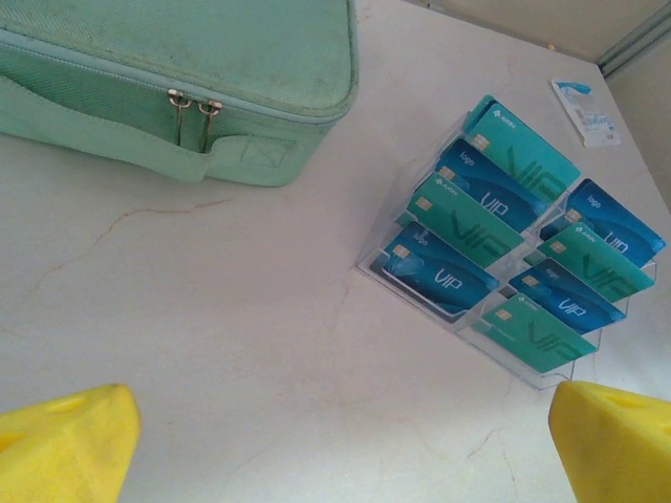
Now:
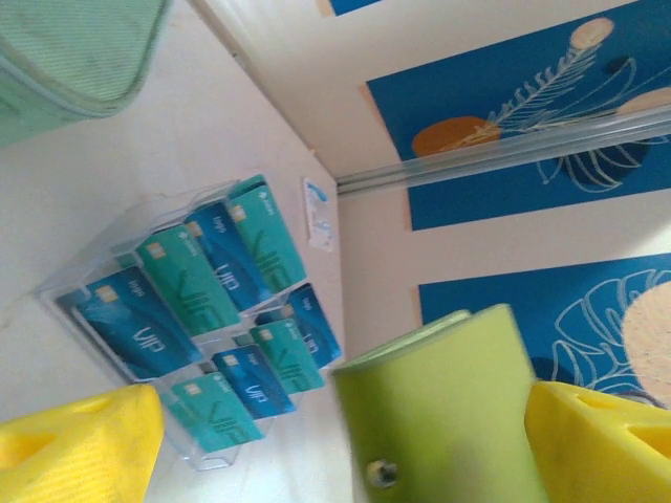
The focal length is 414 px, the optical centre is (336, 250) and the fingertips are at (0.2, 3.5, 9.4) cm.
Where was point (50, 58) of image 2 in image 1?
[296, 93]
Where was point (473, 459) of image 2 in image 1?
out of view
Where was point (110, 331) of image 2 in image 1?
[415, 280]
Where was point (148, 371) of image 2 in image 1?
[458, 306]
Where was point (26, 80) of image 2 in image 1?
[290, 116]
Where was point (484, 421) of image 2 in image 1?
out of view
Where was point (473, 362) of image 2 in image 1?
out of view
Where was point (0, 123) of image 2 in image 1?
[291, 156]
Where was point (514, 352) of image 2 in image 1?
out of view
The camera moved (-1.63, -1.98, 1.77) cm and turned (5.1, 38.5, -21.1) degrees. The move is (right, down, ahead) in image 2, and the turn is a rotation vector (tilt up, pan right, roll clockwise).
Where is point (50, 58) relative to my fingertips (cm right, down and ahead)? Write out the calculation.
Match in image 1: (296, 93)
Lens distortion: small, but there's too little parallax to triangulate reliably
Depth ≈ 17.1 cm
Right of the camera ≈ -12.0 cm
Down from the camera ≈ -8.1 cm
From the fingertips = (right, down, depth) - fingertips = (-12.0, -8.1, 17.1) - (0.2, 3.5, 9.4) = (-12.2, -11.6, 7.7) cm
Is that point where the fingertips would close? no
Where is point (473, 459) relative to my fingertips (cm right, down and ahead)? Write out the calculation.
Match in image 1: out of view, so can't triangulate
Depth ≈ 10.4 cm
Right of the camera = (x - centre x) · depth / focal length = (473 - 336) · 10.4 / 414 = 3.4 cm
Down from the camera = (y - centre y) · depth / focal length = (459 - 250) · 10.4 / 414 = 5.3 cm
From the fingertips = (right, down, depth) - fingertips = (3.4, 5.3, 10.4) - (0.2, 3.5, 9.4) = (3.2, 1.8, 1.0) cm
Is that point where the fingertips would close? no
